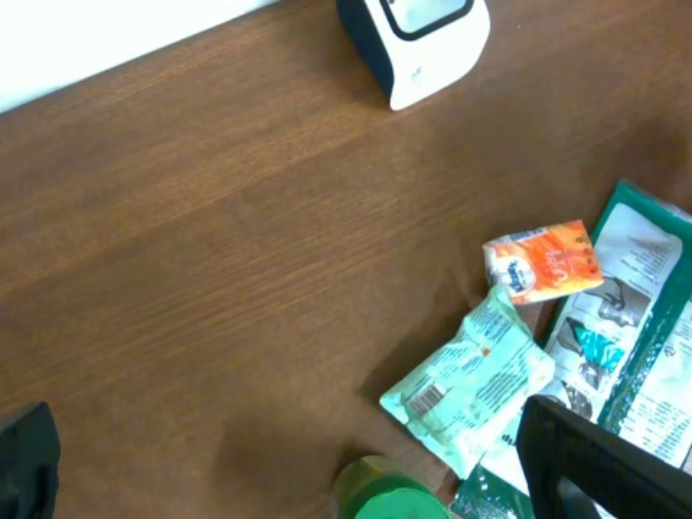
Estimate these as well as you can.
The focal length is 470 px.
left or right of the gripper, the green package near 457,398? Right.
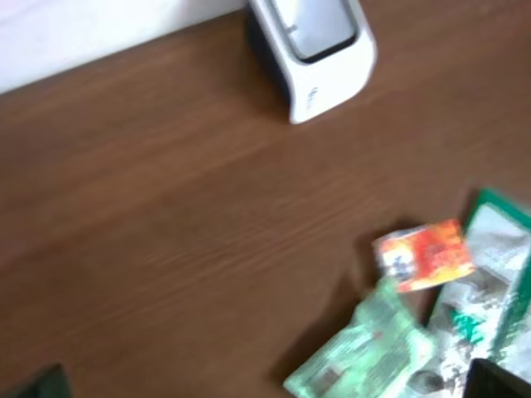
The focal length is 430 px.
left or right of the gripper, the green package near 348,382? Right.
